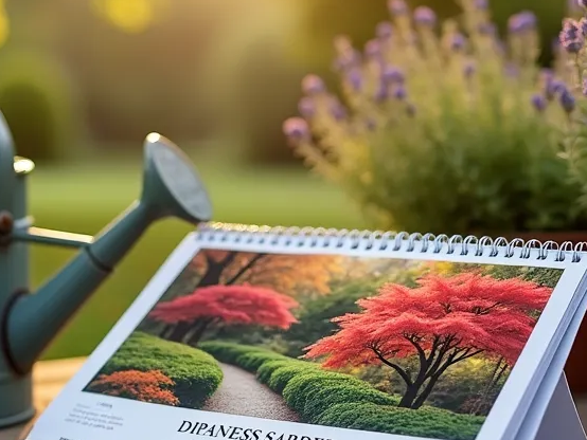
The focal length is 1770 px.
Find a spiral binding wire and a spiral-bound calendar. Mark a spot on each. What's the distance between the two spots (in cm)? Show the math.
Spiral binding wire: at (389, 241), depth ≈ 129.3 cm
Spiral-bound calendar: at (288, 423), depth ≈ 116.3 cm
Offset in the image plane ≈ 14.4 cm
Depth offset = 129.3 - 116.3 = 13.0 cm
Straight-line distance = √(offset in the image plane² + depth offset²) = √(14.4² + 13.0²) = 19.4 cm
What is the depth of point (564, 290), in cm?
117.5
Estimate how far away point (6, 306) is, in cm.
139.2
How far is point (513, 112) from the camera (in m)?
1.591
